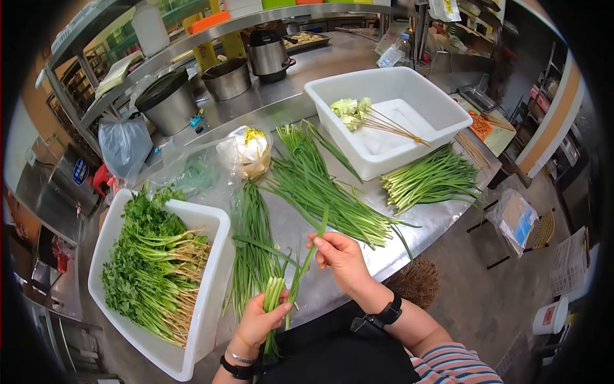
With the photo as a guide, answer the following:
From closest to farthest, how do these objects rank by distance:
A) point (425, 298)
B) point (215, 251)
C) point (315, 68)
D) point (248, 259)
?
point (215, 251), point (248, 259), point (425, 298), point (315, 68)

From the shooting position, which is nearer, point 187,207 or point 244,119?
point 187,207

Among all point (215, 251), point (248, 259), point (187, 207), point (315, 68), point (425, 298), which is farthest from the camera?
point (315, 68)

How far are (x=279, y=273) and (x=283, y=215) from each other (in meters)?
0.154

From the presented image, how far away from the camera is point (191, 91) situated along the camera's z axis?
0.563 m

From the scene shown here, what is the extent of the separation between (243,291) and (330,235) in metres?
0.258

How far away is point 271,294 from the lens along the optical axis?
12.19 inches

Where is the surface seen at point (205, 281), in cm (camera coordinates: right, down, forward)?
(-17.5, 16.0, 29.3)

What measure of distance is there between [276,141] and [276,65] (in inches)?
11.51

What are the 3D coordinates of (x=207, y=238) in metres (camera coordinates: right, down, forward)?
(-0.241, 0.116, 0.440)

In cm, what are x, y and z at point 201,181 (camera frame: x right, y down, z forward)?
(-30.6, -2.9, 53.2)

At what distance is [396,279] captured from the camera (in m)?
0.627

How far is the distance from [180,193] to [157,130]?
371mm

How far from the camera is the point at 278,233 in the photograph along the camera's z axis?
1.612 feet

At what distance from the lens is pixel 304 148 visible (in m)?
0.619

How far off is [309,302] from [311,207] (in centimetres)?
23.8

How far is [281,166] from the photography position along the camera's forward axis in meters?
0.601

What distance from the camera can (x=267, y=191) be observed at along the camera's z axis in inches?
22.08

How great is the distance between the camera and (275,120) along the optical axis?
0.695 meters

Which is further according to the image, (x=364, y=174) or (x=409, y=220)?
(x=364, y=174)

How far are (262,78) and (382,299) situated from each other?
2.582 feet

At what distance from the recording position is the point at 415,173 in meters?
0.483

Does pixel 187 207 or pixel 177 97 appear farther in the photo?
pixel 177 97
